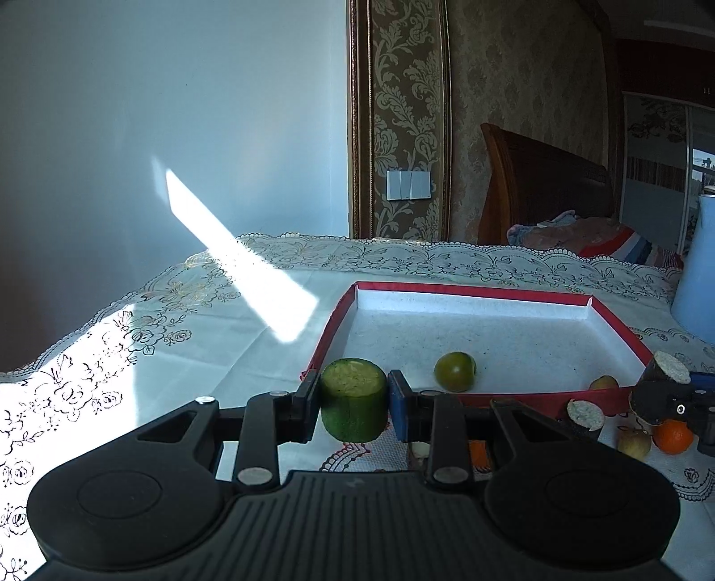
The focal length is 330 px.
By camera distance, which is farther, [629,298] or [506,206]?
[506,206]

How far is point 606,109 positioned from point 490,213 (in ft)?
6.640

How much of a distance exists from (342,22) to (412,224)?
2.211 ft

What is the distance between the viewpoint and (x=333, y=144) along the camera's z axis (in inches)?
33.65

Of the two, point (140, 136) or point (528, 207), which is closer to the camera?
point (140, 136)

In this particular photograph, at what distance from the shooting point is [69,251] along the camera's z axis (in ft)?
1.992

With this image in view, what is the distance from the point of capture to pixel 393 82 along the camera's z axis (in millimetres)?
835

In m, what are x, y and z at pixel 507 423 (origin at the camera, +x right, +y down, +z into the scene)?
(0.041, 0.034, 0.078)

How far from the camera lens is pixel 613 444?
184mm

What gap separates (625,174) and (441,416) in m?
3.862

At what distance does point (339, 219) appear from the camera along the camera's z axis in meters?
0.936

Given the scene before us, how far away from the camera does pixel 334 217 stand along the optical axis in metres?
0.940

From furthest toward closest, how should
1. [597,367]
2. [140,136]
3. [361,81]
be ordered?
1. [361,81]
2. [140,136]
3. [597,367]

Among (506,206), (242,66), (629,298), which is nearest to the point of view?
(629,298)

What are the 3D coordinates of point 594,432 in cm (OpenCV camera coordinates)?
(16.3, 9.2, 17.0)

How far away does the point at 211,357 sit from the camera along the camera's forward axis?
0.304 m

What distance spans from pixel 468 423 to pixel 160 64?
0.934 metres

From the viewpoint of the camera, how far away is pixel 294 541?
0.140 feet

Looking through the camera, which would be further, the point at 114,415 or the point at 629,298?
the point at 629,298

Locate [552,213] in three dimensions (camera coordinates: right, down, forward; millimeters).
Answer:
(960, -406, 1380)

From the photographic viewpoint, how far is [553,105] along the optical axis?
139.6cm

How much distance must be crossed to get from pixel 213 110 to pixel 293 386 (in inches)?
29.64

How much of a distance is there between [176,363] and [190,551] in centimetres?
29.7
